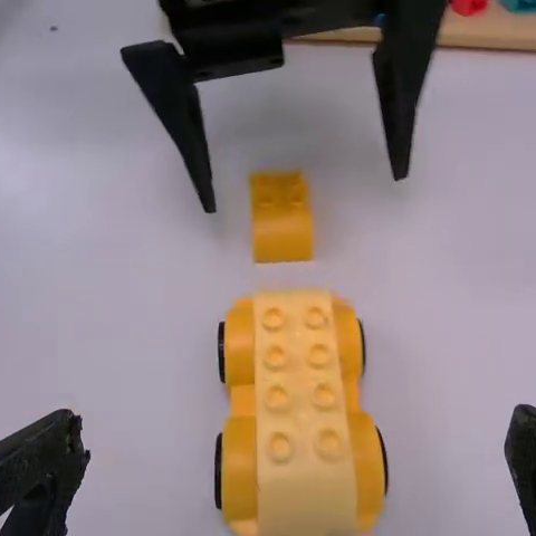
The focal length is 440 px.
The yellow block seen at 279,194 is how far from the camera?
Around 235 millimeters.
The yellow block seen at 279,194 sideways from the fingers: how far?
8 millimeters left.
How far up or down in the gripper frame must the TCP shift to be aligned with the yellow block seen at 279,194?
8 millimeters up.
